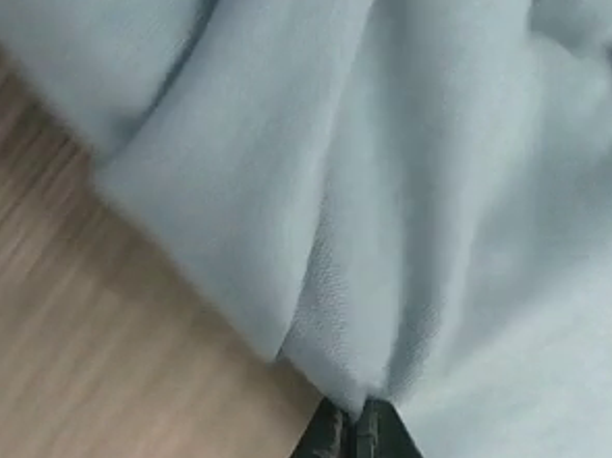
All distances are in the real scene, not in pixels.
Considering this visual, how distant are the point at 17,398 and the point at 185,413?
0.116 feet

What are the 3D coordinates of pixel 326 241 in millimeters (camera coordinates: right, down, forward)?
(4, 3, 153)

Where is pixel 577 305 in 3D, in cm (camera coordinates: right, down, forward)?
(6.1, 1.7, 17.7)

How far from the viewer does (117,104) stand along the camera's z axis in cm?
13.6

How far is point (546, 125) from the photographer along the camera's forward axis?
174 millimetres

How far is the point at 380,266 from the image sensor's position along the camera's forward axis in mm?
159

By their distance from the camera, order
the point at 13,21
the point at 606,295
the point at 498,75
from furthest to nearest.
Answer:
the point at 606,295 > the point at 498,75 > the point at 13,21

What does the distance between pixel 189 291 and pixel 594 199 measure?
0.295ft

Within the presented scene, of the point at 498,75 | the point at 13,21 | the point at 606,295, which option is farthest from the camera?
the point at 606,295

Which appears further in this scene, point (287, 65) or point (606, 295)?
point (606, 295)

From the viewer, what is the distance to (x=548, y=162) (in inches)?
6.91

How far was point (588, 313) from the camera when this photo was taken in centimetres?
18.0

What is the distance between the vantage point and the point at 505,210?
0.565 feet

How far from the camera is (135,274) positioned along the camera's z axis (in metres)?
0.161

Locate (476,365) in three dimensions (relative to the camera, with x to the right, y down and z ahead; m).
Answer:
(0.038, 0.030, 0.176)

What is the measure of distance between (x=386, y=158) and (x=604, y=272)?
2.35 inches

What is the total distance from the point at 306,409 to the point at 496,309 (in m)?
0.052

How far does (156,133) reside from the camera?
0.137 metres

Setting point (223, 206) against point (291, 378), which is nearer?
point (223, 206)

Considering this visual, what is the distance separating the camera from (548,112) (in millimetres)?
174

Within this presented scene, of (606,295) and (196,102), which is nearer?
(196,102)

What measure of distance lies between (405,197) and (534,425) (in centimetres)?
7.5

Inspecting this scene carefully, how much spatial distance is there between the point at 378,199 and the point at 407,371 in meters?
0.036
